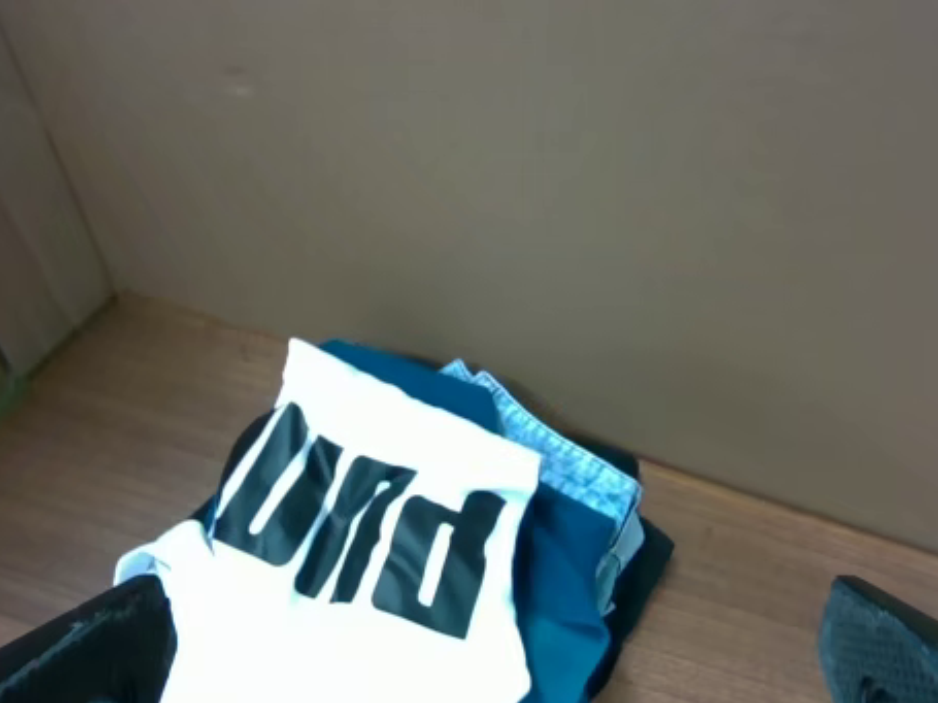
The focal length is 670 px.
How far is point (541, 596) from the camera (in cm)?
37.5
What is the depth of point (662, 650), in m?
0.455
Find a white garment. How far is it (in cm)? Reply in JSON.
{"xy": [297, 668], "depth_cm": 31.4}
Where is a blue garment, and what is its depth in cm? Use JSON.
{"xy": [567, 532], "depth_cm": 39.6}
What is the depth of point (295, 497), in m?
0.363
